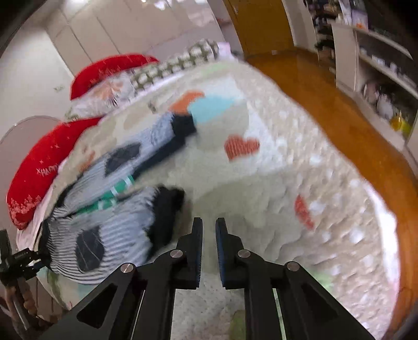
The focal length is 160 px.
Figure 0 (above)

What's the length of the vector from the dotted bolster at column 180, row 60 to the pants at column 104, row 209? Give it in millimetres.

618

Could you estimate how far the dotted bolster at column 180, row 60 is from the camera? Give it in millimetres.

517

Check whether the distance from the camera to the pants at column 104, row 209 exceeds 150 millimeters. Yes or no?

yes

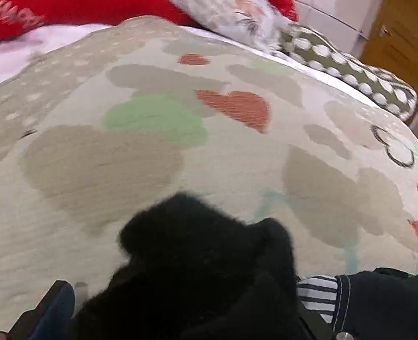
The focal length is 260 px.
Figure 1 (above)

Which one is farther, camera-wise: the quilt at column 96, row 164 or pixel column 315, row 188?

pixel column 315, row 188

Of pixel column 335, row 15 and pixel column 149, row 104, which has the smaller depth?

pixel column 149, row 104

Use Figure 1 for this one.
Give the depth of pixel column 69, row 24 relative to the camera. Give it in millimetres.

445

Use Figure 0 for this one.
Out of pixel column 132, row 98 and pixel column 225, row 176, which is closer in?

pixel column 225, row 176

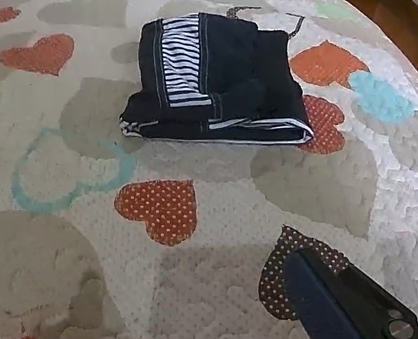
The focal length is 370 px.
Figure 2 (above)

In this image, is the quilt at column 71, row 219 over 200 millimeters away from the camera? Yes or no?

yes

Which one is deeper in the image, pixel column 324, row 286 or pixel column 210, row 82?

pixel column 210, row 82

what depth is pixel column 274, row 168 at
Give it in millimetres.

309

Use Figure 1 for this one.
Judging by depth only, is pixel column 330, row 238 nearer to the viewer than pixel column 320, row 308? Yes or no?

no

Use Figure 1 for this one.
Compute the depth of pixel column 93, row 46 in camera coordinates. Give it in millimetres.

344

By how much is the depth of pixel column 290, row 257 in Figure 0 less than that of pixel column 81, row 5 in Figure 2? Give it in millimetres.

364

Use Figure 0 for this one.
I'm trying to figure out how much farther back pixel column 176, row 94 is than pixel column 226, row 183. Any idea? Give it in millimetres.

203

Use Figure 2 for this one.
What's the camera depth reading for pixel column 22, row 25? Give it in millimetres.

419

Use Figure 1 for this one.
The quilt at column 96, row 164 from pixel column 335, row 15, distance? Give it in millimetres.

2174

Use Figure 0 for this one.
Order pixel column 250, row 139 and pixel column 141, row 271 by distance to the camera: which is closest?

pixel column 141, row 271

